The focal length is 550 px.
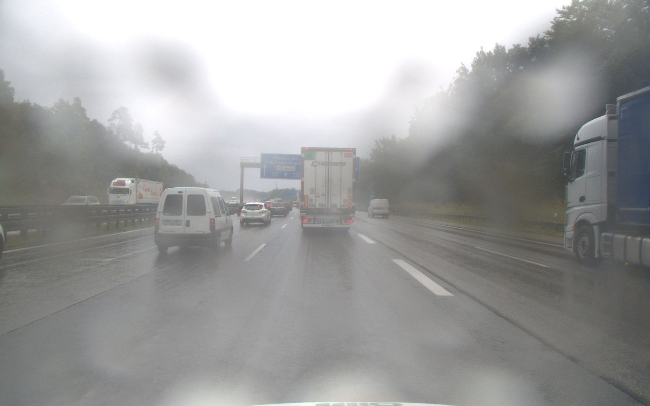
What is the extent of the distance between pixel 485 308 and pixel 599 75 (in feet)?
130

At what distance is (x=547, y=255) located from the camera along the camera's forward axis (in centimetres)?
1689

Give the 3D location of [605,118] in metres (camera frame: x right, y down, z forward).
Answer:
(7.00, -1.98, 13.92)

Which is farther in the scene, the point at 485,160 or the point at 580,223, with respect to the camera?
the point at 485,160

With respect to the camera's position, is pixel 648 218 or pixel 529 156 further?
pixel 529 156

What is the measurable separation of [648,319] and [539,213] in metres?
33.7

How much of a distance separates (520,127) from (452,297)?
1975 inches

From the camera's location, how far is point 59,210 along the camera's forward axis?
71.0 feet

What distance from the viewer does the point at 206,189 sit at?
15512mm

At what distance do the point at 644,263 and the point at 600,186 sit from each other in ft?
8.31

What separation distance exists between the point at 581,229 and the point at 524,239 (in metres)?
10.8

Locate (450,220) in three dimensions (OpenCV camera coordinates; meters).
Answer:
(12.14, 2.04, 55.32)

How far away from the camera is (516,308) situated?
324 inches

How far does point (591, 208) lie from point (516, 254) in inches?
128

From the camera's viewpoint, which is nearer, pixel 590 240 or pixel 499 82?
pixel 590 240

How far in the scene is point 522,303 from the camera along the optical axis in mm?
8457

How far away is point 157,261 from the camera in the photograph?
1530 cm

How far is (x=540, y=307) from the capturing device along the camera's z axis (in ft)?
27.2

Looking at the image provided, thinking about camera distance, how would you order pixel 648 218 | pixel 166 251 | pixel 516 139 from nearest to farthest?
pixel 648 218
pixel 166 251
pixel 516 139

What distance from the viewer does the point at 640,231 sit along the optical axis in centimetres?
1255

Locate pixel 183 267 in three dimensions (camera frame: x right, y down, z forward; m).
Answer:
(-4.14, 1.80, 15.38)

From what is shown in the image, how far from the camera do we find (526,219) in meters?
37.0

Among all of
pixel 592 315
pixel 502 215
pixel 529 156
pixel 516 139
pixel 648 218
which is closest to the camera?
pixel 592 315
